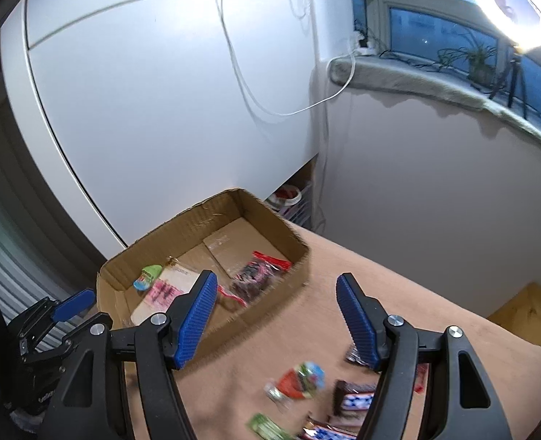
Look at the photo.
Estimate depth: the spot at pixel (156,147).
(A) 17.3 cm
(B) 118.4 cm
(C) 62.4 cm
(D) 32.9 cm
D
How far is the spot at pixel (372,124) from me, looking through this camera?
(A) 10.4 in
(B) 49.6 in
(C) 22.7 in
C
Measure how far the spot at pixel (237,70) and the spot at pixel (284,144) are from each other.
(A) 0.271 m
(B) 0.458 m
A
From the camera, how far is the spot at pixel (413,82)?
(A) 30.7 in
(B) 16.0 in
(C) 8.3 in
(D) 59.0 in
B
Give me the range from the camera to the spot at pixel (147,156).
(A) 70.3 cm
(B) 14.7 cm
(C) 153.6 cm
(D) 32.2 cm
D
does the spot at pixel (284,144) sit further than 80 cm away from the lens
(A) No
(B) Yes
A
